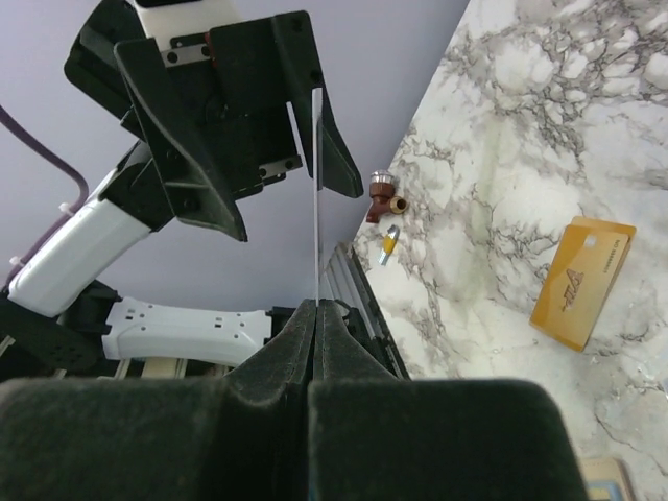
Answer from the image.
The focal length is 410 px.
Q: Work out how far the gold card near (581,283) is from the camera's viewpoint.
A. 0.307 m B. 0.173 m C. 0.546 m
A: A
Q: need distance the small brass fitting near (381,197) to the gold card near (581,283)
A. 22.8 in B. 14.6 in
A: B
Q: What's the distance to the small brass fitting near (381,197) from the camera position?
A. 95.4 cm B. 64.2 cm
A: B
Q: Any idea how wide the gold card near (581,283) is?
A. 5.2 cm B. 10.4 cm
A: A
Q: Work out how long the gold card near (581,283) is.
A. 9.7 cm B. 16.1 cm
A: A
